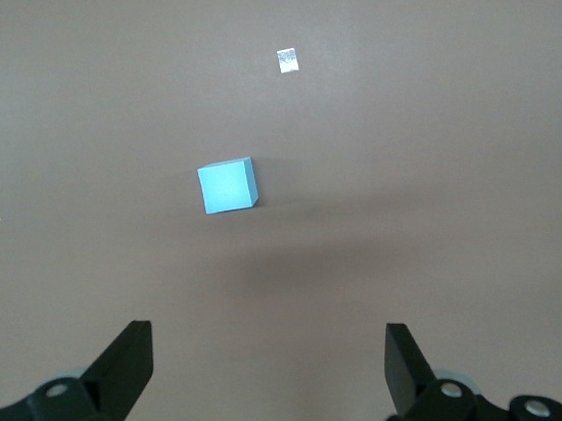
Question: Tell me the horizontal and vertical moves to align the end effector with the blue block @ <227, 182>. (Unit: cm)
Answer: 7.6 to the left, 3.1 up

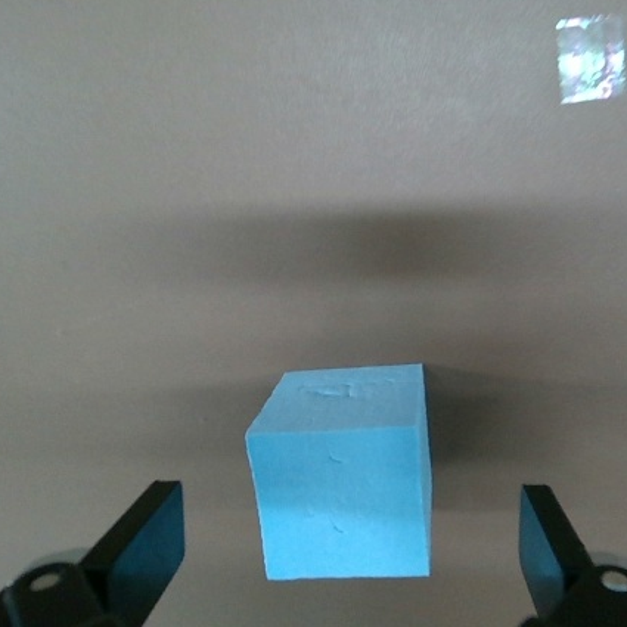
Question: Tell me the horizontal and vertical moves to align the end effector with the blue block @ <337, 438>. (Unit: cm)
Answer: 0.7 to the left, 0.8 up

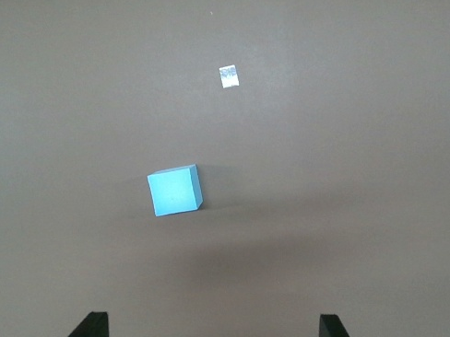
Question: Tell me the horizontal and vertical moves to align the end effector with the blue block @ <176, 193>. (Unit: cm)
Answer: 7.5 to the left, 2.3 up

